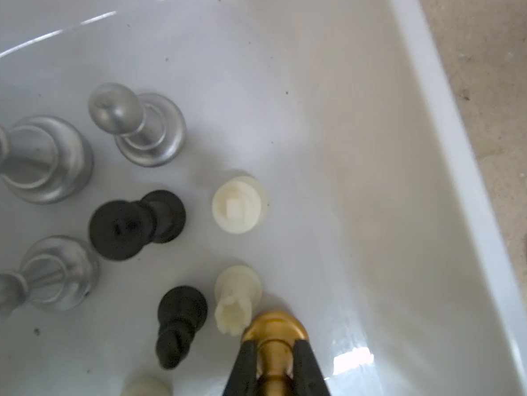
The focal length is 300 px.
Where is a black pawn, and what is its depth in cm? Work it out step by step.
Location: (181, 310)
Edges: (157, 356), (195, 289)
Span in the image = sqrt((195 - 157)^2 + (356 - 289)^2) = 77 px
Real span ≈ 2.6 cm
Depth = focal length * real span / span in the image = 300 * 2.6 / 77 = 10.1 cm
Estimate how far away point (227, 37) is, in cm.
11.7
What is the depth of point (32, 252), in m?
0.11
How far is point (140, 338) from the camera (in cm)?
11.4
